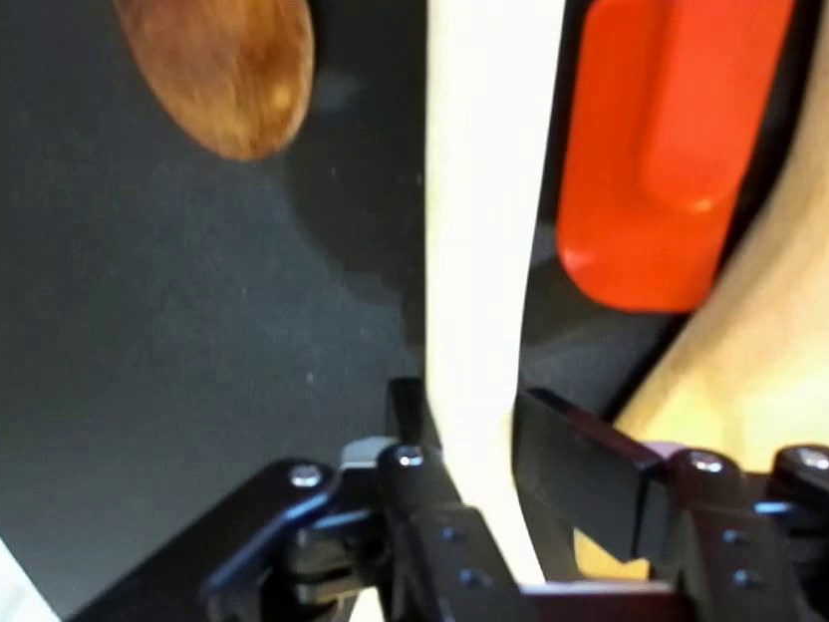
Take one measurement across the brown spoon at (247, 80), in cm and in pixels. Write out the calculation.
Actual span ≈ 3.5 cm
Endpoints: (146, 80), (311, 80)
Span in pixels = 311 - 146 = 165 px
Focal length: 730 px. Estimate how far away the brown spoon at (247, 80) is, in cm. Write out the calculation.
Distance = focal length × actual span / span in pixels = 730 × 3.5 / 165 = 15.5 cm
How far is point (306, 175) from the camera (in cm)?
17.6
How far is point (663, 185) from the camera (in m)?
0.158
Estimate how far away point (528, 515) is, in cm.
22.1
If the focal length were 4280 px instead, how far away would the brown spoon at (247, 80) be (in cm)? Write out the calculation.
Distance = focal length × actual span / span in pixels = 4280 × 3.5 / 165 = 90.8 cm
